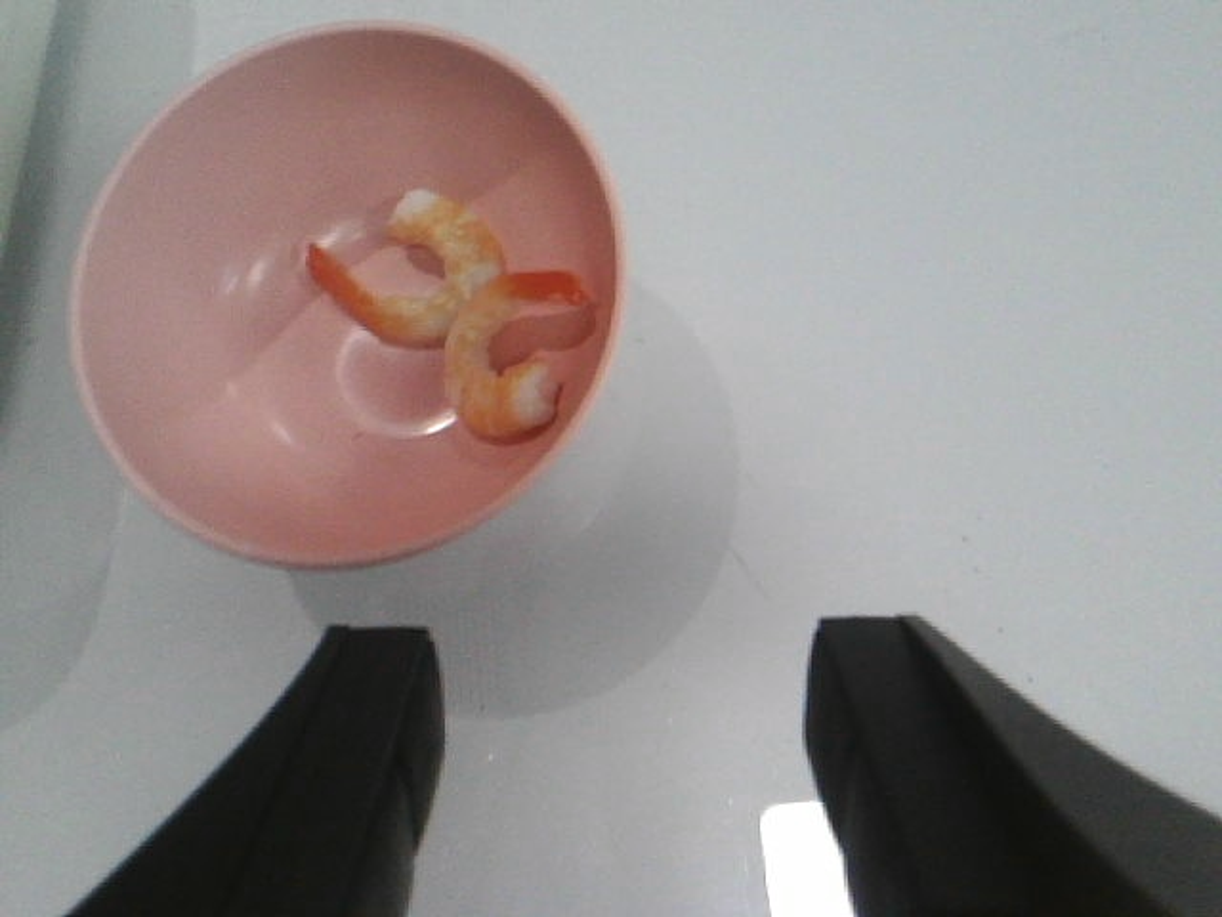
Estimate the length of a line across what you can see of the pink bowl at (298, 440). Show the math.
True size: about 13.1 cm
Edges: (147, 497), (551, 93)
Size in pixels = sqrt((551 - 147)^2 + (497 - 93)^2) = 571 px
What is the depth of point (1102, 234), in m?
0.270
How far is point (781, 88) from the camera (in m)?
0.285
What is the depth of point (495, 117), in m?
0.234
